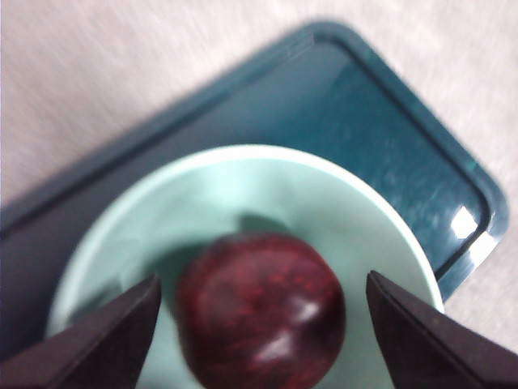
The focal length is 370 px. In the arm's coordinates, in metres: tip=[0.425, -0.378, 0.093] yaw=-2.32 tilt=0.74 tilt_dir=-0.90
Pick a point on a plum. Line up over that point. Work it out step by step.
Plum: pixel (261, 312)
Where the gripper would land: (268, 283)
Gap right in the image ≈ -0.003 m
Gap up in the image ≈ -0.010 m
Image right, in the arm's axes = (cos(yaw), sin(yaw)) = (cos(-2.32), sin(-2.32)) = (-0.681, -0.732)
Image up, in the arm's axes = (-sin(yaw), cos(yaw)) = (0.732, -0.681)
Move = gap right * image right + gap up * image up = -0.003 * (-0.681, -0.732) + (-0.010) * (0.732, -0.681) = (-0.005, 0.009) m
New position = tip + move = (0.425, -0.378) + (-0.005, 0.009) = (0.420, -0.369) m
Distance to move = sqrt((-0.005)^2 + 0.009^2) = 0.010 m
Lined up already (within 0.02 m)? 0.010 < 0.02, so yes
